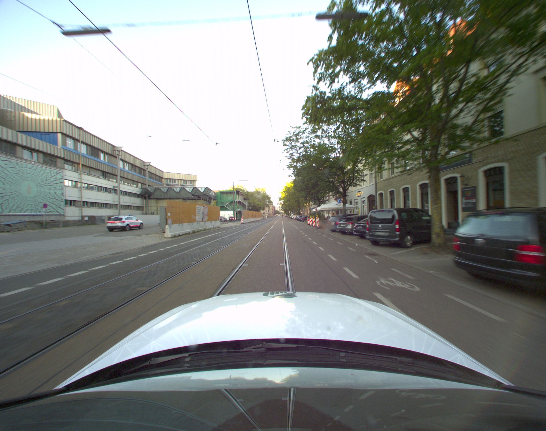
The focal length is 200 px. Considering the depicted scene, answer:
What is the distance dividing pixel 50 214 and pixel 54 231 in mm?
10974

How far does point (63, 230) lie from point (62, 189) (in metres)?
12.0

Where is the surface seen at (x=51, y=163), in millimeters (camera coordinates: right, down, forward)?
(-31359, -6963, 28449)

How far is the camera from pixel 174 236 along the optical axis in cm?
1700

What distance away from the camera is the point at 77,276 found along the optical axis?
574cm

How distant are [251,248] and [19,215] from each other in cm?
3243

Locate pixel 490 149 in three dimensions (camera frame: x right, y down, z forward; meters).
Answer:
(10.82, -3.22, 10.34)

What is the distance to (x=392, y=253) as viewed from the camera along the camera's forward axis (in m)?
8.13

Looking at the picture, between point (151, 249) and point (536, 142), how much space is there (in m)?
18.2

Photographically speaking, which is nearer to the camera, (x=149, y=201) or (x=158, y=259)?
(x=158, y=259)

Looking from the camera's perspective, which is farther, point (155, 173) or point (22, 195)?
point (155, 173)

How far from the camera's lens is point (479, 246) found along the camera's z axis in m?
4.15

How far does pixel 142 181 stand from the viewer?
170 ft

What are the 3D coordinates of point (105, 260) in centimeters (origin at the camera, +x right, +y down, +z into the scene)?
(-684, 182, 817)

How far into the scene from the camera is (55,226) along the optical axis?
25712mm

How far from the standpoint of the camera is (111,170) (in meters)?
40.4

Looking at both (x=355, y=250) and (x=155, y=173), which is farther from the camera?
(x=155, y=173)

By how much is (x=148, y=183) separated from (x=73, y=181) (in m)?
23.4

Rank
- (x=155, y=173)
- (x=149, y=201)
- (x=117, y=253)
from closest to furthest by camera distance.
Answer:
(x=117, y=253)
(x=149, y=201)
(x=155, y=173)

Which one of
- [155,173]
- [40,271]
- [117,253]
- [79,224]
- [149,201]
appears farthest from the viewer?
[155,173]

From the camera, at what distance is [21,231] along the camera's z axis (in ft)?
66.2

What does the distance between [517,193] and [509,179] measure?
2.47 ft

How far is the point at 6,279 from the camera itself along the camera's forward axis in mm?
5892
